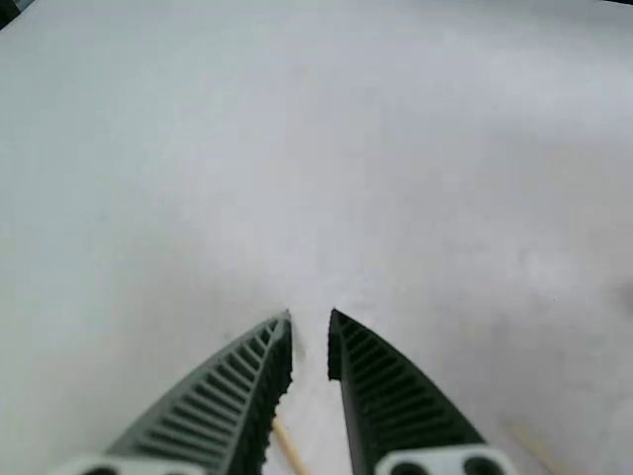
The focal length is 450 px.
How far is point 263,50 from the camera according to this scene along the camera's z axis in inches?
13.59

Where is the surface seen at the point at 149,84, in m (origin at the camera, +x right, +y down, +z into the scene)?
(-0.124, -0.115, 0.335)

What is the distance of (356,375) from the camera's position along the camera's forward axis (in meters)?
0.102

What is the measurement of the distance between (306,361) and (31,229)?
18.9 centimetres

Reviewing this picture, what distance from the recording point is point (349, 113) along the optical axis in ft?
0.988

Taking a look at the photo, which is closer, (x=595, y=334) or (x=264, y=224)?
(x=595, y=334)

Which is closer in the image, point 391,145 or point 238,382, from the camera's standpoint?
point 238,382

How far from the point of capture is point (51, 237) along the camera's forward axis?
267 mm

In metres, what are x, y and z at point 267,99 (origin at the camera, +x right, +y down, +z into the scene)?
(-0.035, -0.098, 0.316)

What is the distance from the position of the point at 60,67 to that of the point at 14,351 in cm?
23.5

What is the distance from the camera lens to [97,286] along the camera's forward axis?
0.246 metres

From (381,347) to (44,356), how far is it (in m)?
0.196

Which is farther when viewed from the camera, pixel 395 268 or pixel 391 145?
pixel 391 145

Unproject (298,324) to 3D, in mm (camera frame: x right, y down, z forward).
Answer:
(-9, 43, 225)

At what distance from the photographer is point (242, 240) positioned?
0.833ft

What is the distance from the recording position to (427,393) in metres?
0.093

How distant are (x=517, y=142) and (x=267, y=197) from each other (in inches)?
6.19

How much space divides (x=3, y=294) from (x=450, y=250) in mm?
248

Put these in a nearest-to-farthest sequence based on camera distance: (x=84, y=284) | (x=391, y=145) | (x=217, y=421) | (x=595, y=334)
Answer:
(x=217, y=421) < (x=595, y=334) < (x=84, y=284) < (x=391, y=145)

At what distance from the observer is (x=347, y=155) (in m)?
0.281

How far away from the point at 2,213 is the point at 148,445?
266 mm

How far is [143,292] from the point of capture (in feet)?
0.794

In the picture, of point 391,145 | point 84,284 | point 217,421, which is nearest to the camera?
point 217,421
